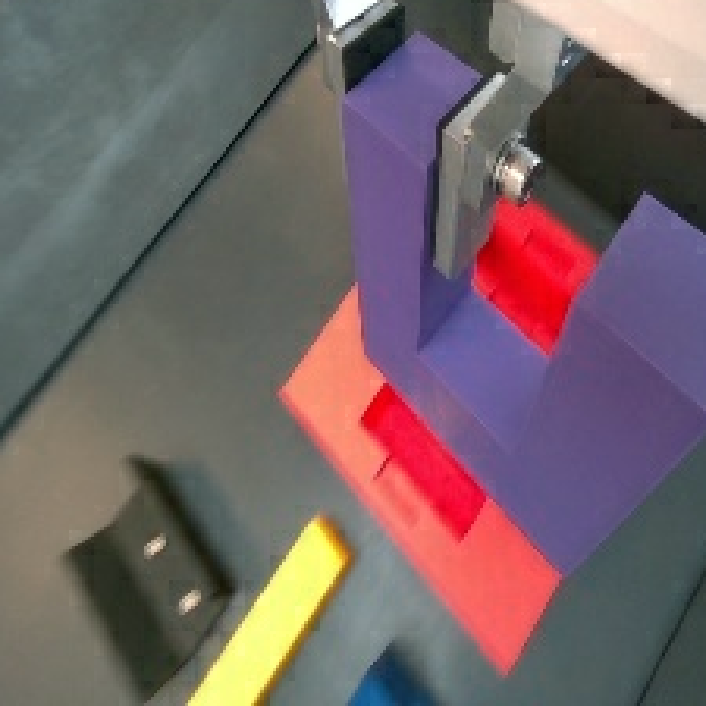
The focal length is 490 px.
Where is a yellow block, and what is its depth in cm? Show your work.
Location: (277, 622)
Endpoints: (251, 608), (298, 639)
Span in pixels = √((298 − 251)² + (639 − 608)²) = 56 px
True span ≈ 4.1 cm
Depth = focal length × true span / span in pixels = 490 × 4.1 / 56 = 35.9 cm
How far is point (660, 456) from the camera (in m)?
0.102
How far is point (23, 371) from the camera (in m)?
0.489
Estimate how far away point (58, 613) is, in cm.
43.8
